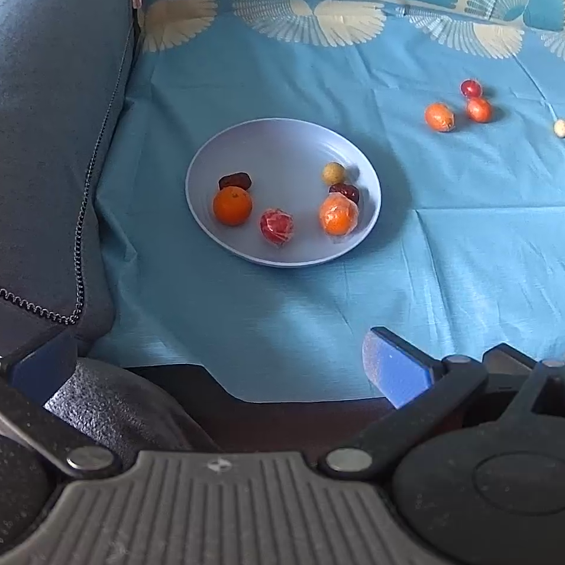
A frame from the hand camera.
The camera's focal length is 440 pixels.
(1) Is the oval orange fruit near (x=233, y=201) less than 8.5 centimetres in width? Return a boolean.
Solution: True
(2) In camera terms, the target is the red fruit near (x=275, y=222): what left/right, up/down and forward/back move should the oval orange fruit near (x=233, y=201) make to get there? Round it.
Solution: Right 4 centimetres, then down 2 centimetres, then back 2 centimetres.
